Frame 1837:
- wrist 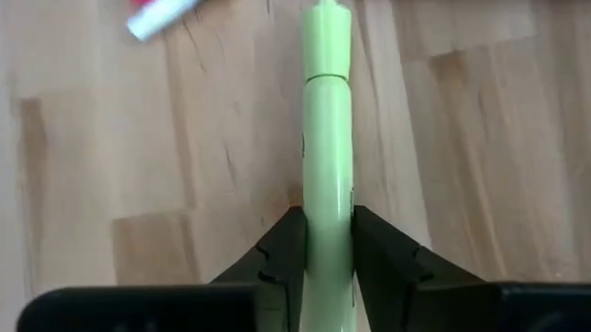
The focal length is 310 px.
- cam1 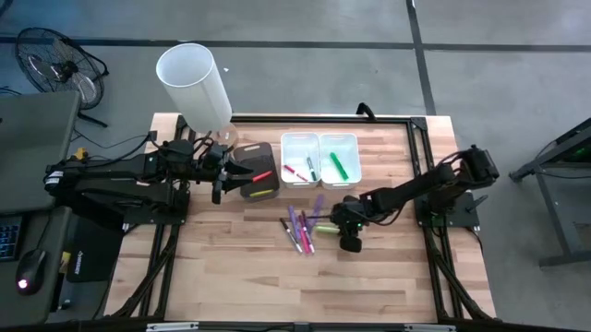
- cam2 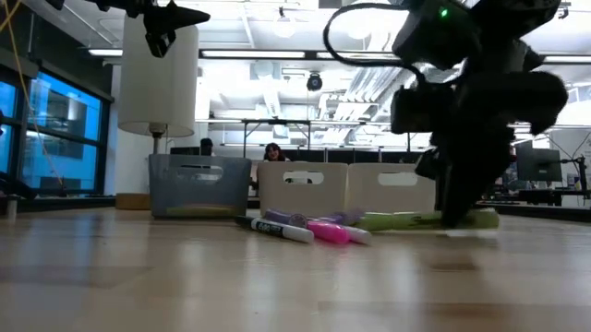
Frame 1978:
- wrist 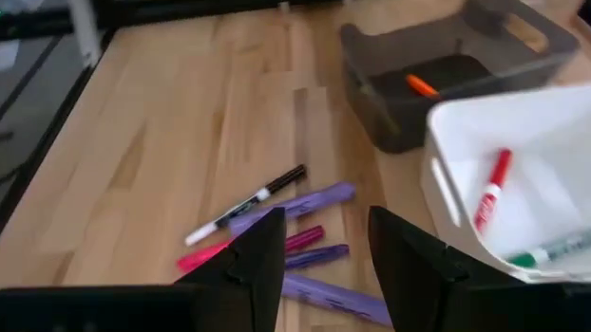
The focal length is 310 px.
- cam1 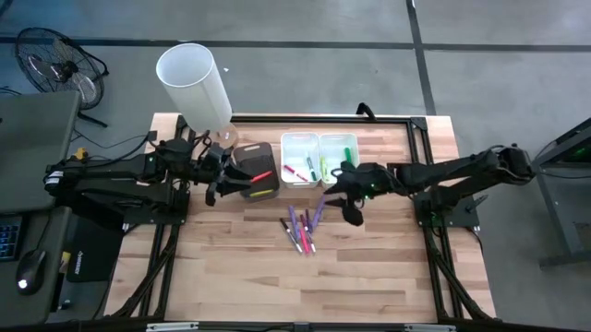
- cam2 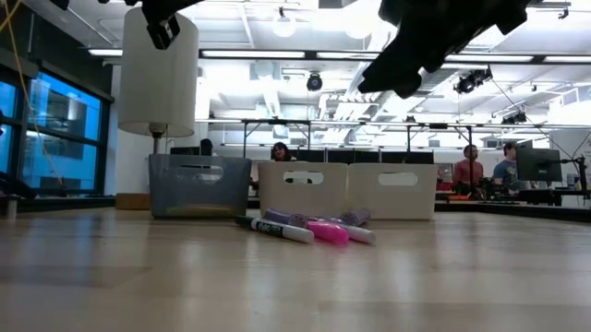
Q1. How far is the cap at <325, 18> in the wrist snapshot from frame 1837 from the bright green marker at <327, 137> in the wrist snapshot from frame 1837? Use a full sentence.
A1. Measured point to point, the cap at <325, 18> in the wrist snapshot from frame 1837 and the bright green marker at <327, 137> in the wrist snapshot from frame 1837 are 4.0 centimetres apart.

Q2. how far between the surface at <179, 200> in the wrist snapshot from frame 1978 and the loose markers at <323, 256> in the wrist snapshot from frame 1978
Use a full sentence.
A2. distance from the surface at <179, 200> in the wrist snapshot from frame 1978 to the loose markers at <323, 256> in the wrist snapshot from frame 1978 is roughly 16.1 centimetres

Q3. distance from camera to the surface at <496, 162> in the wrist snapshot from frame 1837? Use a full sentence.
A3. The camera is separated from the surface at <496, 162> in the wrist snapshot from frame 1837 by 10.1 centimetres.

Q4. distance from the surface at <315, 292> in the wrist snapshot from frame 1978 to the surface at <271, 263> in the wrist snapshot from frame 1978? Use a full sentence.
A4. From the surface at <315, 292> in the wrist snapshot from frame 1978 to the surface at <271, 263> in the wrist snapshot from frame 1978 it is 17.9 centimetres.

